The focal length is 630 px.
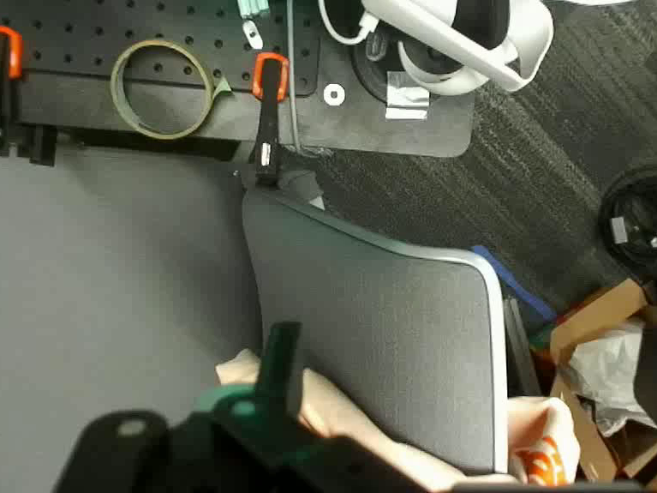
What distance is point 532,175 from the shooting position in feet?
4.279

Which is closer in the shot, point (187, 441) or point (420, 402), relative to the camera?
point (187, 441)

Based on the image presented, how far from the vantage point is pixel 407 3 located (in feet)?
1.195

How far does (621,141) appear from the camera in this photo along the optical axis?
1.296 m

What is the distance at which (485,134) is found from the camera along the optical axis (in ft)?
4.218

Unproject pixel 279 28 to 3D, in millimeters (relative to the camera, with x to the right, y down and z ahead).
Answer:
(-41, -184, 538)

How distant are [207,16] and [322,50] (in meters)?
0.100

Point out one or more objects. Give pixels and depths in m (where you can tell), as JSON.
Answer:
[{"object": "shirt", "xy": [342, 417], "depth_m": 0.376}, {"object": "open box", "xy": [600, 374]}]

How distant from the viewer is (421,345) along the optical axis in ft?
1.175

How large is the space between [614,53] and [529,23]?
3.265 ft

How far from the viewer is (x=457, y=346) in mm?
345

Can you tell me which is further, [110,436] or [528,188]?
[528,188]

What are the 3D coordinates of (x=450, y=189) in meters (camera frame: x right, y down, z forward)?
(0.256, -0.120, 1.304)

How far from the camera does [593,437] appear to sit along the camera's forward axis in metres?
1.107

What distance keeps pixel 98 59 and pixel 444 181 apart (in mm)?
868

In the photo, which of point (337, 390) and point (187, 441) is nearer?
point (187, 441)

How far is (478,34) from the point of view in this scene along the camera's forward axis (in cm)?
38.4

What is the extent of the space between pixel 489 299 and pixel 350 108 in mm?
276
